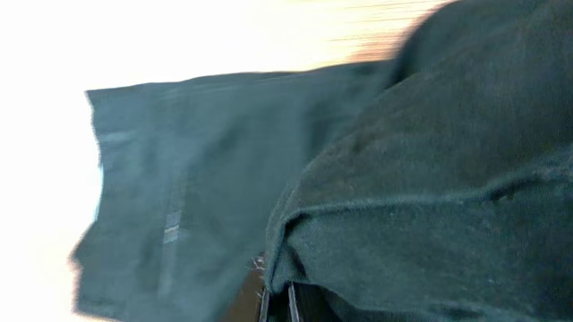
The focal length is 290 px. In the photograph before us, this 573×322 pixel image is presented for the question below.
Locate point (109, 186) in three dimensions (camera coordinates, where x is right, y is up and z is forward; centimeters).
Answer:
(-18.9, -2.8, 31.4)

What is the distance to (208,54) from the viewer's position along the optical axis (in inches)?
11.49

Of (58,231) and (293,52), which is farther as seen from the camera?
(58,231)

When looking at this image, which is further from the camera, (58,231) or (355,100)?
(58,231)

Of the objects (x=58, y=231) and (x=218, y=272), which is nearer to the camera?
(x=218, y=272)

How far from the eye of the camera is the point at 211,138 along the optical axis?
28.2 centimetres

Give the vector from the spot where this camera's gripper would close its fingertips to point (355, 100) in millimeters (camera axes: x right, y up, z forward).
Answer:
(64, 88, 162)

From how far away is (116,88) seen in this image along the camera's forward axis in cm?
31.3

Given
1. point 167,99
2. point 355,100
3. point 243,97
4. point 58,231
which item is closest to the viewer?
point 355,100

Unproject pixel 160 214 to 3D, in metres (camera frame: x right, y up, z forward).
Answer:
(-0.128, -0.056, 0.301)

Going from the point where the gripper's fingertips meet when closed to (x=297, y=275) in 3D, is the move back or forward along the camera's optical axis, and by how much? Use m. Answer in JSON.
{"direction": "back", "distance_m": 0.021}

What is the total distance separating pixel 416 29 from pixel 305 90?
10.9 cm

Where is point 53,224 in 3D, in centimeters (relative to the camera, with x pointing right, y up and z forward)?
(-26.0, -7.3, 32.4)

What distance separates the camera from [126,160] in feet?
1.023

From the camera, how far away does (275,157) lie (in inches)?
10.38

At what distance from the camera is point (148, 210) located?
0.306m

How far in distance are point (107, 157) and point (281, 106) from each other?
0.658 feet

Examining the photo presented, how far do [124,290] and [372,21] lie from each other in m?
0.364

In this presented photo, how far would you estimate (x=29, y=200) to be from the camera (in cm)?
33.2

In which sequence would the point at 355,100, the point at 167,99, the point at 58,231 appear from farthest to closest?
1. the point at 58,231
2. the point at 167,99
3. the point at 355,100

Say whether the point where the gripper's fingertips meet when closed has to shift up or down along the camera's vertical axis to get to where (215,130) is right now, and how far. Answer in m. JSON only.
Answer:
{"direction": "up", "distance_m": 0.064}

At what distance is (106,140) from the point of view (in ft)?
1.036

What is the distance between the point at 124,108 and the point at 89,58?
0.075 meters

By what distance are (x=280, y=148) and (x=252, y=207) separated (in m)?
0.058

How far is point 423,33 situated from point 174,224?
0.964 ft

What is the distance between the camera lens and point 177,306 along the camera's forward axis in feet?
0.939

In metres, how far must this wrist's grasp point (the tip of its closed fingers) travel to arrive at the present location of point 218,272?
0.201
